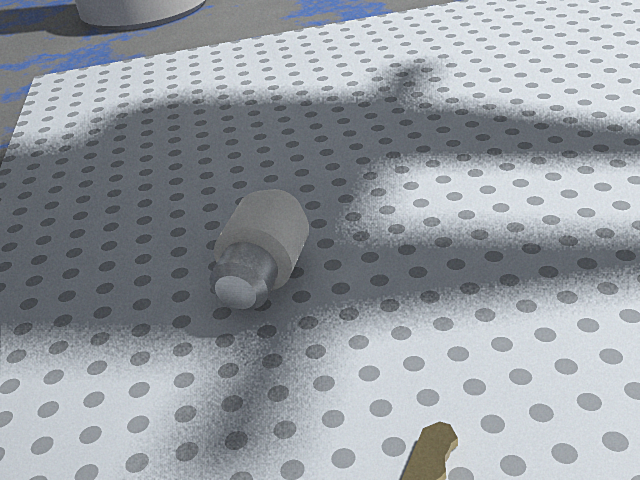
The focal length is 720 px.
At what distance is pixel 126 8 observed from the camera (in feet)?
1.342

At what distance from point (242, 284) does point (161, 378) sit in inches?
1.23

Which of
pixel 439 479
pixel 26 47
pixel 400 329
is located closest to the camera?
pixel 439 479

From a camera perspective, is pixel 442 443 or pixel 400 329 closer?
pixel 442 443

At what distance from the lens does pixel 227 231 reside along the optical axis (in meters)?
0.196

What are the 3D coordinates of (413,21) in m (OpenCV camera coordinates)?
(0.048, -0.113, 0.371)

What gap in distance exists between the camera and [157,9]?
413mm

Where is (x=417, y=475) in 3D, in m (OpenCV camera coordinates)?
(0.020, 0.048, 0.147)

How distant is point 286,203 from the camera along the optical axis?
0.204m

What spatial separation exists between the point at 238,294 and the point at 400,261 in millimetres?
50

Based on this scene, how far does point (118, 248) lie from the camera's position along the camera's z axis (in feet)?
0.763

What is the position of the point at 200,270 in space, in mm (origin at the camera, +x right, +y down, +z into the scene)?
(-36, 9, 218)

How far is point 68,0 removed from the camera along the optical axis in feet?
1.594

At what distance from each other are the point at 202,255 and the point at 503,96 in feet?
0.469

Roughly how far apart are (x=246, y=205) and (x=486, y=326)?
0.241ft

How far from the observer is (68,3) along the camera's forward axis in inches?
18.90

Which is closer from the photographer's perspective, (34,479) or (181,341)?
(34,479)

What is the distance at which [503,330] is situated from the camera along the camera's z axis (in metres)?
0.182

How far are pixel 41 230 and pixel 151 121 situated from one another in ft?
0.267

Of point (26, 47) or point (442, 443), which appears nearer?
point (442, 443)

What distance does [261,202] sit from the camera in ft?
0.663

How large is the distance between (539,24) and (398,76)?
84mm

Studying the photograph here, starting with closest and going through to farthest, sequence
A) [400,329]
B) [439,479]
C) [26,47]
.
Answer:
[439,479]
[400,329]
[26,47]
